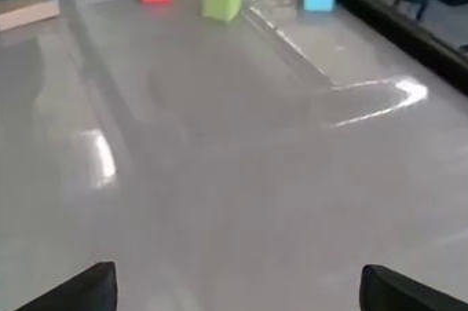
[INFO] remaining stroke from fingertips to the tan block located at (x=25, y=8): 35.4 centimeters
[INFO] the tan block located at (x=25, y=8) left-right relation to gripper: left
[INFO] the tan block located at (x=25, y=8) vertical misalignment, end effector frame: up: 8.6 centimeters
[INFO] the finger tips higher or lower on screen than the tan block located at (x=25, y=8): lower
